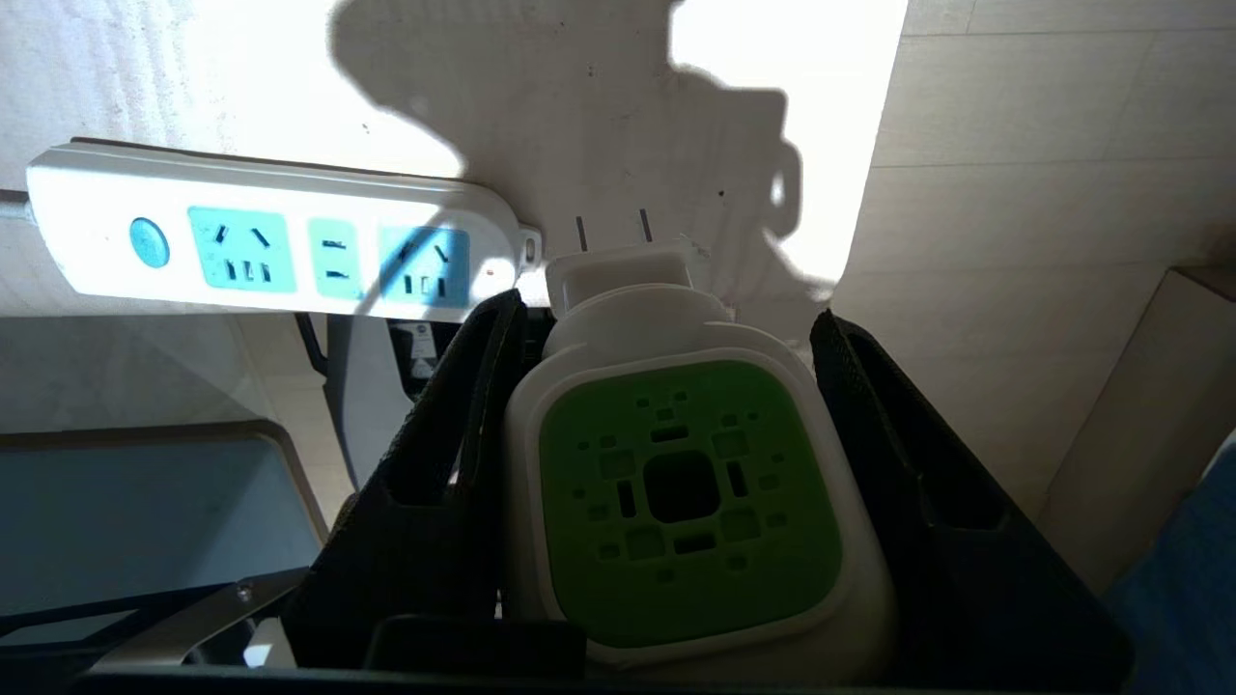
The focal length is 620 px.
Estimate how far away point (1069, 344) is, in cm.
125.0
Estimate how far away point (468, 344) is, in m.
0.109
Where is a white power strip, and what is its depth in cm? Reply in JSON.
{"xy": [169, 225], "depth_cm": 23.8}
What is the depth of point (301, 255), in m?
0.246
